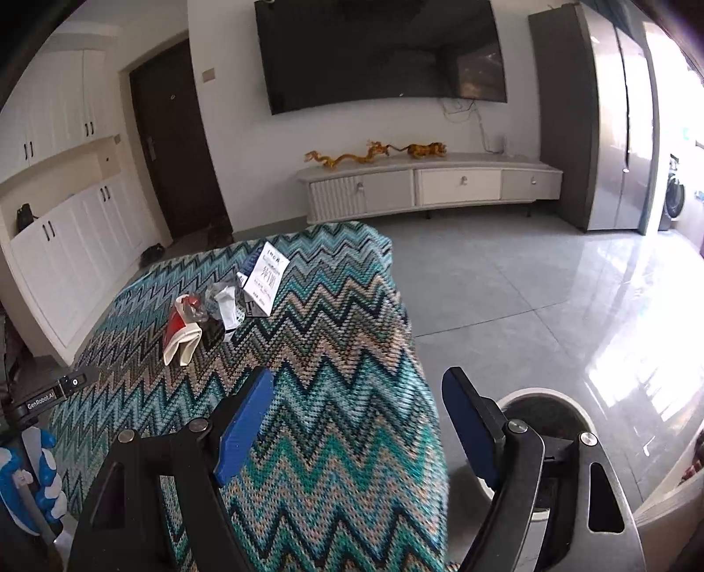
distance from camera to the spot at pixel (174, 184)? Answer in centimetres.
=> 196 cm
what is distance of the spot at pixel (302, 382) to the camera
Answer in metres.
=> 0.25 m
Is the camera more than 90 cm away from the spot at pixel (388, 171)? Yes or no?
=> yes
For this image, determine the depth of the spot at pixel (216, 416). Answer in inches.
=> 3 in
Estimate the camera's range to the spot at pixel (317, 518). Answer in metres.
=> 0.15 m
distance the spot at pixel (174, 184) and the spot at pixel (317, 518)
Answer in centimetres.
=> 278 cm
